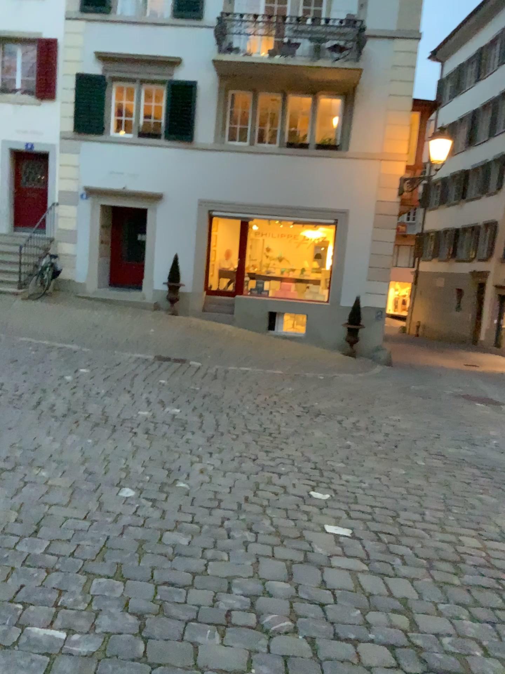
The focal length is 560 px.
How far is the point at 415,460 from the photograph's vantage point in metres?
4.80

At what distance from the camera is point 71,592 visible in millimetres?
2182

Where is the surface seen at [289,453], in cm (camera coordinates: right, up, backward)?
(30, -99, -451)

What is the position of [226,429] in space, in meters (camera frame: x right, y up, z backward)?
(-0.22, -0.87, -4.90)

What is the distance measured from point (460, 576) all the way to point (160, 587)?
1526 mm

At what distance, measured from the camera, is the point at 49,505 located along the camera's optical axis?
2.87 m

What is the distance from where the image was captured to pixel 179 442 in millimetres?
4328

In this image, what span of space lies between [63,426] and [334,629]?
2.66 m

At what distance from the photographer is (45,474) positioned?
326 centimetres

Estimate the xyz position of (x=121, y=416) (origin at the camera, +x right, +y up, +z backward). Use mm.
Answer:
(-1102, -729, -4738)

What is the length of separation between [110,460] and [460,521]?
2.29m

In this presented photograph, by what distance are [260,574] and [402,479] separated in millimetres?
2055

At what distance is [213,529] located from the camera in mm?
2906

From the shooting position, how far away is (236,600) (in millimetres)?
2301

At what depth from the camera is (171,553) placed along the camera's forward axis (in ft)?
8.50

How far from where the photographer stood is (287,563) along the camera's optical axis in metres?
2.67
